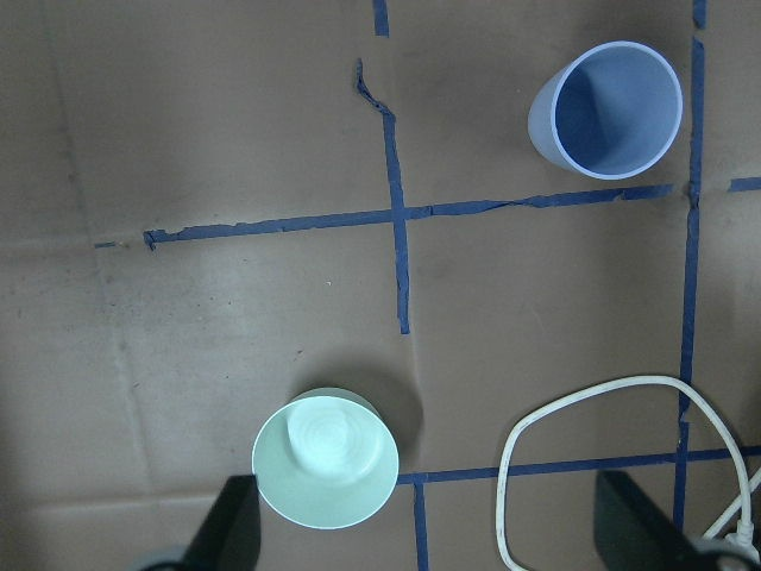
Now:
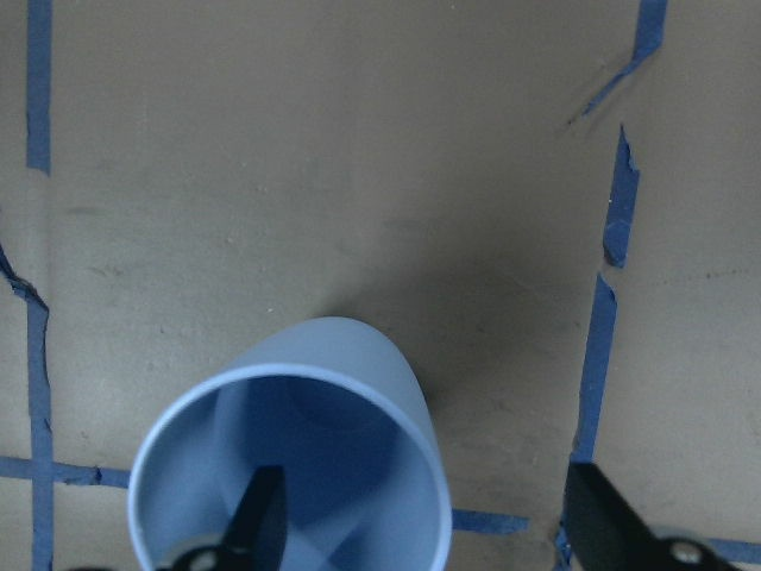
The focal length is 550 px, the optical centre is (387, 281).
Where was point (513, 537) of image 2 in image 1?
[665, 196]
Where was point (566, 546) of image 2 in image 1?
[696, 194]
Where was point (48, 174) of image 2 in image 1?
[387, 35]
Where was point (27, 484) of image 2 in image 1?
[391, 225]
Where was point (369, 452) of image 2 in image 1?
[589, 153]
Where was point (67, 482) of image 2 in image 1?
[414, 218]
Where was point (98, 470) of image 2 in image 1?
[430, 207]
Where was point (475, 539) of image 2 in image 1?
[645, 203]
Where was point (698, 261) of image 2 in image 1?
[744, 17]
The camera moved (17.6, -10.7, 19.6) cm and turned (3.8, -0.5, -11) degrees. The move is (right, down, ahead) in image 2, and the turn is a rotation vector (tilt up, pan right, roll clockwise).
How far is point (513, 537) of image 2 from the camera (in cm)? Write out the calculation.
Same point in image 1: (665, 196)
Lens distortion: small
Without the rotation = (665, 196) rotated by (-3.8, 0.5, 11) degrees = (677, 287)
Parallax in y = 287 - 537 = -250 px
Pixels from centre = 287 - 281 = 6 px
Depth = (focal length · move down - pixels from centre · move ahead) / parallax = (550 · (-10.7) - 6 · 19.6) / (-250) = (-5885 - 117.6) / (-250) = -6002.6 / (-250) = 24.0 cm
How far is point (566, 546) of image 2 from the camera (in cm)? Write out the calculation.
Same point in image 1: (696, 194)
Lens distortion: small
Without the rotation = (696, 194) rotated by (-3.8, 0.5, 11) degrees = (708, 291)
Parallax in y = 291 - 546 = -255 px
Pixels from centre = 291 - 281 = 10 px
Depth = (focal length · move down - pixels from centre · move ahead) / parallax = (550 · (-10.7) - 10 · 19.6) / (-255) = (-5885 - 196) / (-255) = -6081 / (-255) = 23.8 cm
